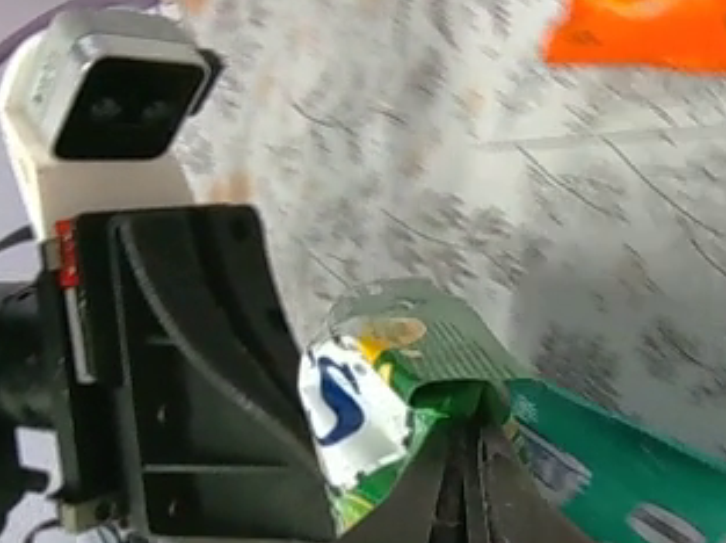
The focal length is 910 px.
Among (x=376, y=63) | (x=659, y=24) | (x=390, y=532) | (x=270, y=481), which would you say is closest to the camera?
(x=390, y=532)

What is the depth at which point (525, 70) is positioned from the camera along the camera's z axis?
1.016ft

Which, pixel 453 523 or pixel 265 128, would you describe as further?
pixel 265 128

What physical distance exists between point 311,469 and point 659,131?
0.137 m

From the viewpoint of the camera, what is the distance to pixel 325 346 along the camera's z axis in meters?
0.169

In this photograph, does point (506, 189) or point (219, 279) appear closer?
point (219, 279)

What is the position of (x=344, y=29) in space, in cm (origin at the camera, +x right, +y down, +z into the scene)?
(-0.8, -11.3, 43.7)

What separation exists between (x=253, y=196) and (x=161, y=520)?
0.264 metres

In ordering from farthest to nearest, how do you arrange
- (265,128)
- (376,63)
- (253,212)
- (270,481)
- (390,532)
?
(265,128)
(376,63)
(253,212)
(270,481)
(390,532)

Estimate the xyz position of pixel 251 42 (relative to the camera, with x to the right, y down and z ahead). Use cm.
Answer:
(-6.2, -13.1, 54.2)

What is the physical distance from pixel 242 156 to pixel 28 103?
0.253 m

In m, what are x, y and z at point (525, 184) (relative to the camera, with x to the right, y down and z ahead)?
(0.055, -0.029, 0.304)

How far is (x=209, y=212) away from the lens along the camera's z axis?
298mm

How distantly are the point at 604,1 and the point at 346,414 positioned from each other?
15.6cm

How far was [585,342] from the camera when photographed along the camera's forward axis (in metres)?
0.270

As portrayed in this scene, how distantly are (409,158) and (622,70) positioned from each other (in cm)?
12.1

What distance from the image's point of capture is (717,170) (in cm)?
23.2

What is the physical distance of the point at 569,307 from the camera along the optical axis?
27.8 centimetres

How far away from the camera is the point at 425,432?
0.463 ft

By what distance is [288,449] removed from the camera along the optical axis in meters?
0.263

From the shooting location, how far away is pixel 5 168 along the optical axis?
0.761 metres

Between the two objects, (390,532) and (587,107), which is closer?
(390,532)

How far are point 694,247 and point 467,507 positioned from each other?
15.8 centimetres
